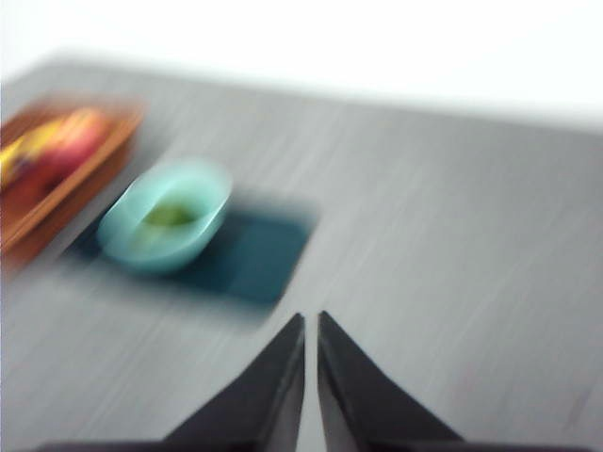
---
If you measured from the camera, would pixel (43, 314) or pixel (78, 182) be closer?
Comparing how far pixel (43, 314) and pixel (78, 182) are from the camera, the nearer is pixel (43, 314).
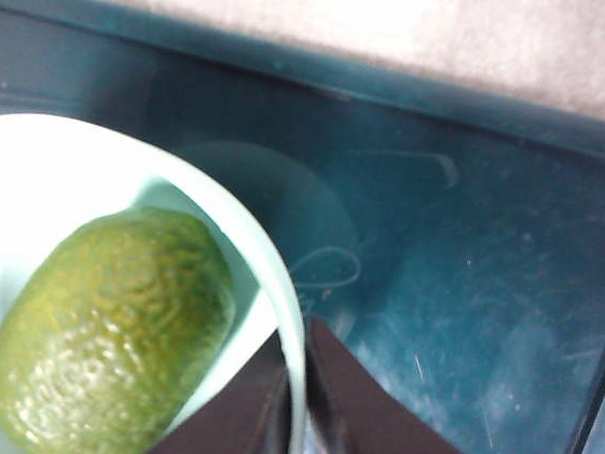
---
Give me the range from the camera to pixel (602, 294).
Along the camera's viewing axis, pixel (602, 294) is 13.8 centimeters out.
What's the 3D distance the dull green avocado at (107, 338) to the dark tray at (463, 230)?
The estimated distance from the dark tray at (463, 230) to the dull green avocado at (107, 338) is 10.0 centimeters.
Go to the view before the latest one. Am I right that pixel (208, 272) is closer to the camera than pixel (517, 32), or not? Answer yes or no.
yes
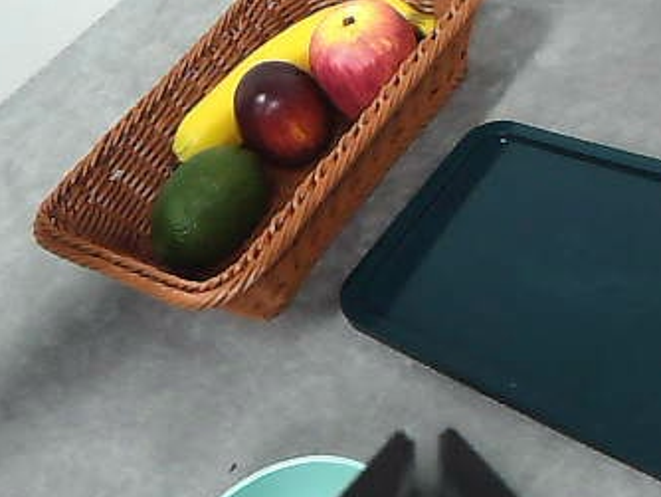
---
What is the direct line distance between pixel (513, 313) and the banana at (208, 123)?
Taking depth into account, pixel (513, 313) and the banana at (208, 123) are 24.9 centimeters apart.
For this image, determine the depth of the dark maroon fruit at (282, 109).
The dark maroon fruit at (282, 109) appears at a camera distance of 54.9 centimeters.
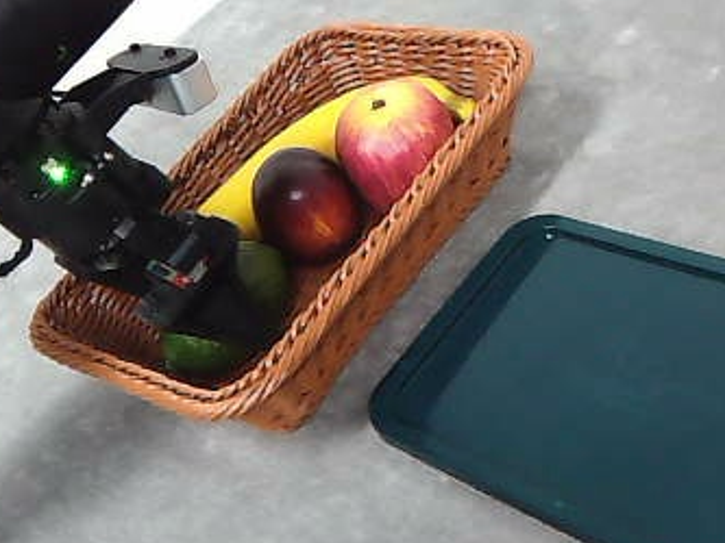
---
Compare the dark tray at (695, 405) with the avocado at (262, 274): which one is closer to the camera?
From the camera's viewpoint, the closer of the dark tray at (695, 405) and the avocado at (262, 274) is the dark tray.
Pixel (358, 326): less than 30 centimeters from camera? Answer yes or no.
no
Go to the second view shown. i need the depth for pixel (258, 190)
The range from the camera to pixel (258, 190) is 15.3 centimeters.
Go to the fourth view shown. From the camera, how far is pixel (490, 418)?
The distance from the camera to pixel (490, 418) comes out to 46.7 centimeters.
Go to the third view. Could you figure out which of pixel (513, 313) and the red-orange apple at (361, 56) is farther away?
Between the red-orange apple at (361, 56) and pixel (513, 313), the one that lies farther from the camera is the red-orange apple at (361, 56).
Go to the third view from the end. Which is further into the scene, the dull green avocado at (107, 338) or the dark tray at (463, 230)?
Of the pair the dull green avocado at (107, 338) and the dark tray at (463, 230), the one farther out is the dark tray.
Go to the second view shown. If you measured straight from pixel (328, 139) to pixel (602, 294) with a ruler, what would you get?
The Euclidean distance from pixel (328, 139) to pixel (602, 294) measures 8.9 centimeters.
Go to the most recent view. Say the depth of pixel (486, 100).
Seen from the camera, pixel (486, 100) lies at a depth of 54.3 centimeters.
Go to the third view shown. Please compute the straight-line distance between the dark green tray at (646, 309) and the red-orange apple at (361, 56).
The real-world distance between the dark green tray at (646, 309) and the red-orange apple at (361, 56) is approximately 23.1 centimeters.
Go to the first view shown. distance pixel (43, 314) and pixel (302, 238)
Taking depth into account, pixel (43, 314) and pixel (302, 238) are 28.9 centimeters apart.
